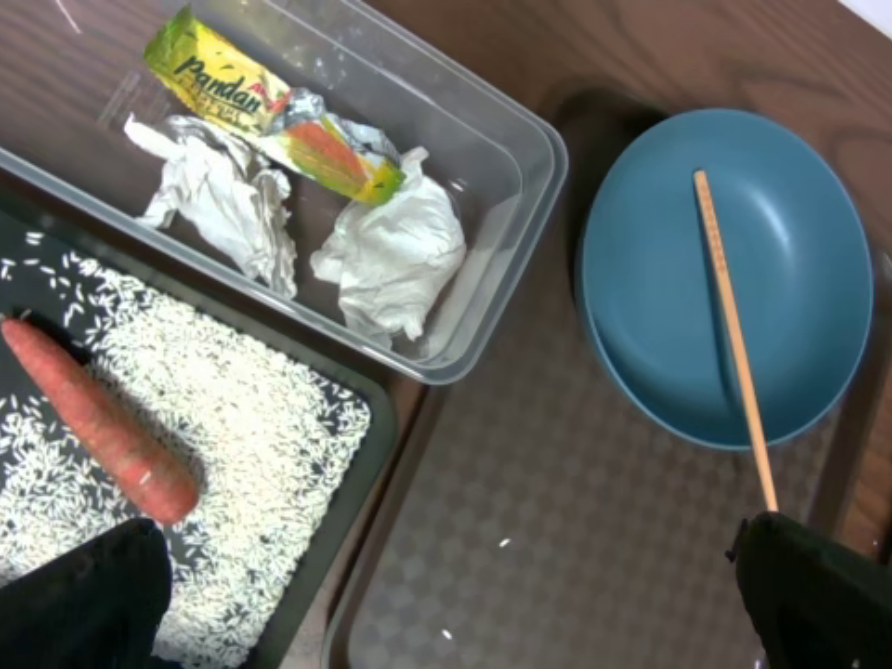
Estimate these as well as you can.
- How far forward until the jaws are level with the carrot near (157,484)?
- 16.0 centimeters
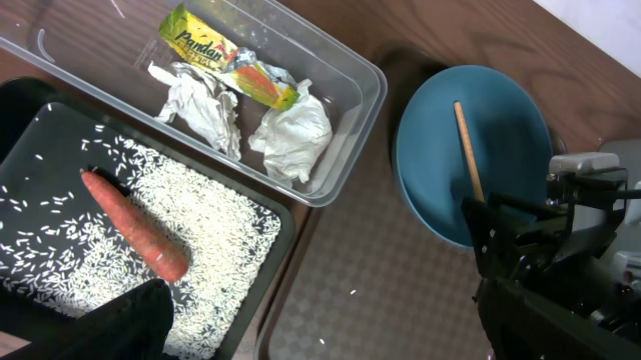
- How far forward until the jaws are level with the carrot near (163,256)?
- 16.2 centimeters
